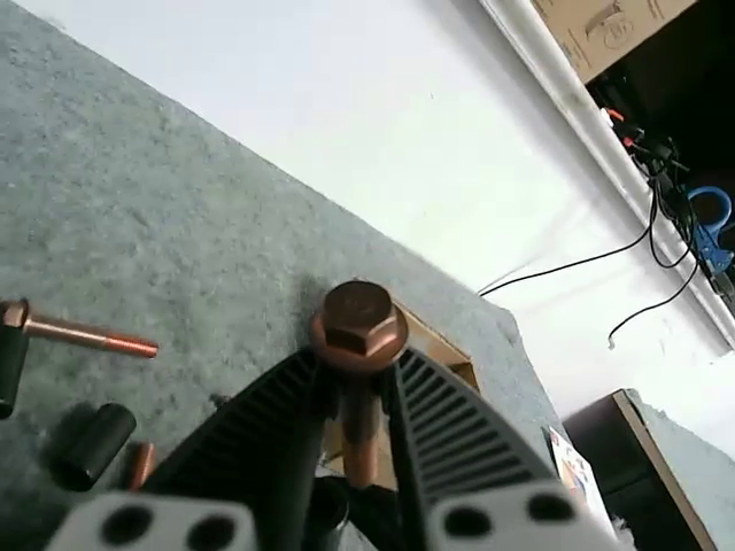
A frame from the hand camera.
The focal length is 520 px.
[INFO] the point at (717,435) depth value: 154.7 cm
[INFO] the point at (350,266) / the point at (258,47) distance: 21.1 cm
[INFO] the point at (138,270) distance from viewpoint: 30.0 cm
[INFO] depth diff the point at (557,363) - the point at (258,47): 55.8 cm
[INFO] nearer to lens (the point at (378,271) / the point at (727,171)): the point at (378,271)
[INFO] estimated depth of the point at (350,266): 51.3 cm
